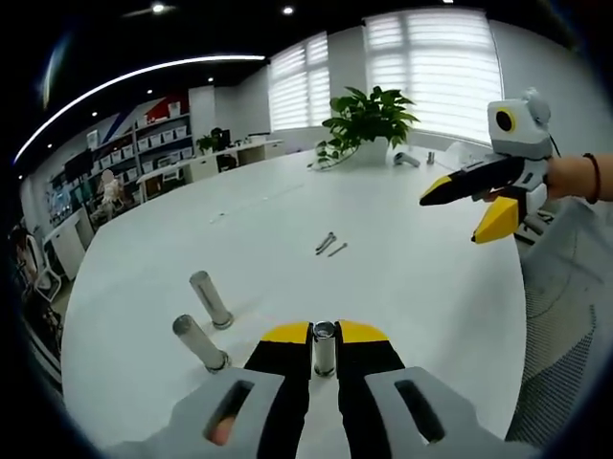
Work out how far the counter located at 431,288 is from the camera's viewpoint.
Answer: About 0.21 m.
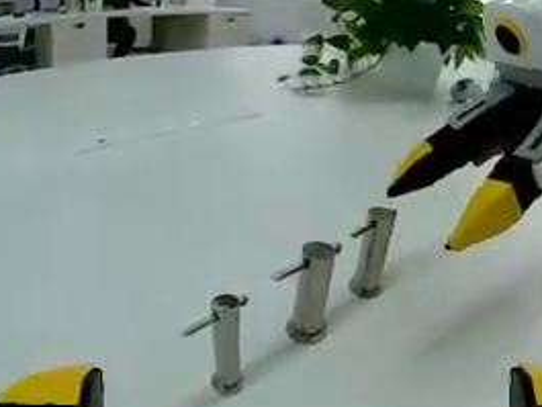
Work out how far the pins located at 311,293 is from the camera's viewpoint.
Answer: About 0.25 m.
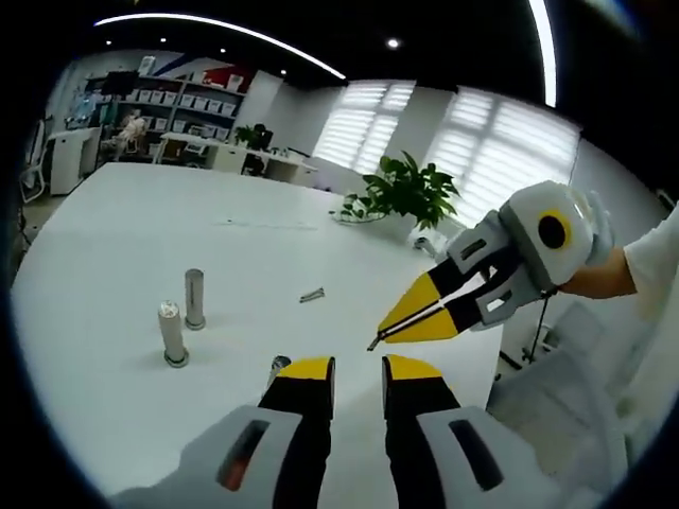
Work out how far the loose cotter pin located at 310,295 is from the camera's viewpoint.
Answer: About 0.34 m.
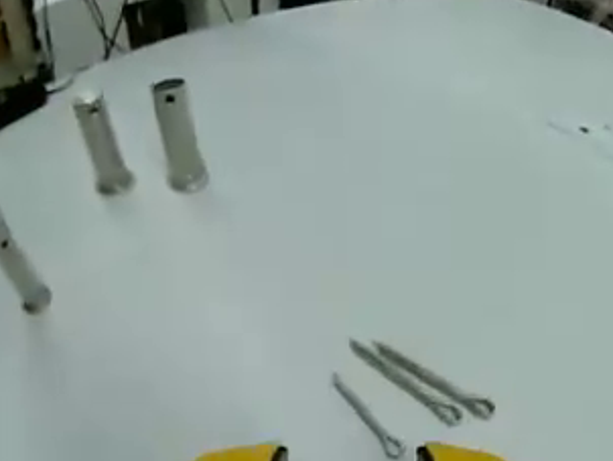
Work out how far the white table located at 581,230 is from the camera's viewpoint.
Answer: About 0.21 m.
